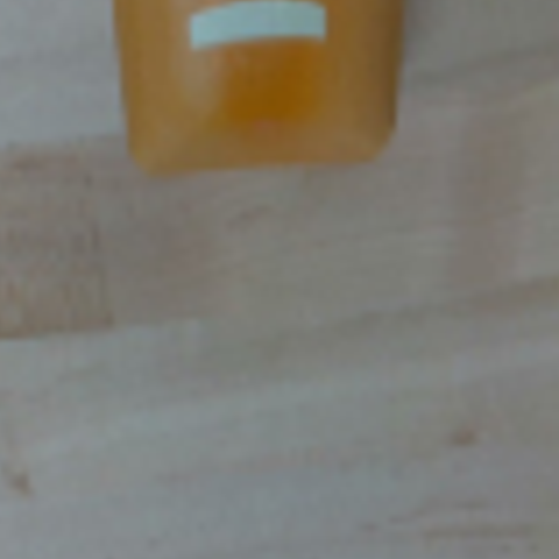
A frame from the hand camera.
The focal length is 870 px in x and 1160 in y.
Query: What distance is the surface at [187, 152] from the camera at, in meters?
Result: 0.144 meters, roughly.
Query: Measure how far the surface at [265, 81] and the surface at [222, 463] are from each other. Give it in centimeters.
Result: Straight line: 10.0 centimeters.
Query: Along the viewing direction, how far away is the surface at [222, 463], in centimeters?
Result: The surface at [222, 463] sits about 21.6 centimeters away.
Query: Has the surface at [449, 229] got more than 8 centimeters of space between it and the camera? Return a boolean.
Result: true
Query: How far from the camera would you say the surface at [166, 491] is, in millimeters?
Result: Close to 219 millimeters.
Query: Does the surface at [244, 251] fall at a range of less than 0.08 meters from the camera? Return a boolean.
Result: false
